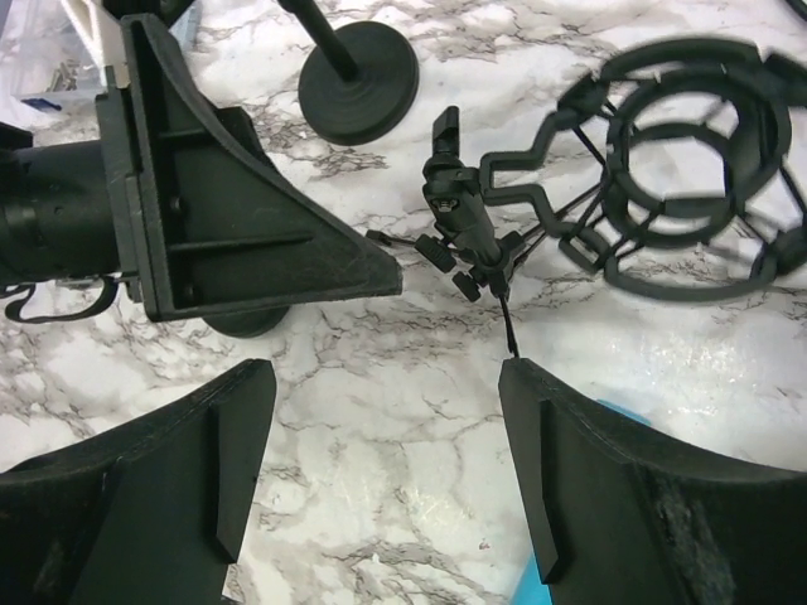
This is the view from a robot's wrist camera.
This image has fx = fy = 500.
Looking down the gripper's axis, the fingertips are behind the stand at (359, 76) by 34 cm.
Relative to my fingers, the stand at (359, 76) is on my left.
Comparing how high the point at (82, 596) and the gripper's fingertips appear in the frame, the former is lower.
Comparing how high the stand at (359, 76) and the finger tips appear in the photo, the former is higher.
